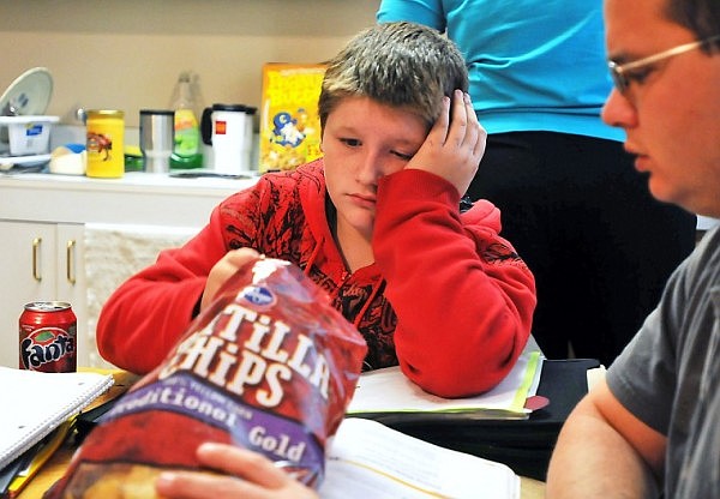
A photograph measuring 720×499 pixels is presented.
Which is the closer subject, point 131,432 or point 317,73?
point 131,432

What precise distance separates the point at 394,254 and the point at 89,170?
1.88 meters

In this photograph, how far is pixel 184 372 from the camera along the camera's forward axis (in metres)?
0.69

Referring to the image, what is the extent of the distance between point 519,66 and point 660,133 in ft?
3.18

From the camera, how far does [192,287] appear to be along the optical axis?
1.25 meters

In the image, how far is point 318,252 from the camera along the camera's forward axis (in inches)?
55.2

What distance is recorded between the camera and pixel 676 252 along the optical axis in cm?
168

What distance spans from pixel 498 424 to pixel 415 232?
1.05 ft

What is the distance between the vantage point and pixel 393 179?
1.29 meters

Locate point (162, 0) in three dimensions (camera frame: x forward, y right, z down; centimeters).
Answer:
(322, -66, -83)

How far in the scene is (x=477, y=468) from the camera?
94cm

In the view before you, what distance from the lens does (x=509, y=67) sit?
1709mm

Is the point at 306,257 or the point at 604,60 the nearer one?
the point at 306,257

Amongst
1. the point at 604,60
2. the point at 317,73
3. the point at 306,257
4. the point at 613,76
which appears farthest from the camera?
the point at 317,73

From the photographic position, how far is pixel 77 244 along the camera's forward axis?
2.83m

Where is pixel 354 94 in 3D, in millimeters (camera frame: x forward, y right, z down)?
(1312, -7, -212)

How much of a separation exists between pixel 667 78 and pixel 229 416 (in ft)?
1.37

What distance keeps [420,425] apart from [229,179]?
78.0 inches

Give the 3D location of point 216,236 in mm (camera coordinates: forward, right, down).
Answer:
(1409, -210, -18)

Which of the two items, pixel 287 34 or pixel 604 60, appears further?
pixel 287 34

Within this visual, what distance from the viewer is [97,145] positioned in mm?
2900

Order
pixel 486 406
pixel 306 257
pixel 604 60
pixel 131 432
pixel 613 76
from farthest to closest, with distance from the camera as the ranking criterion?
pixel 604 60, pixel 306 257, pixel 486 406, pixel 613 76, pixel 131 432

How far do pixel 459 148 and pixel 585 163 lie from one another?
0.44 meters
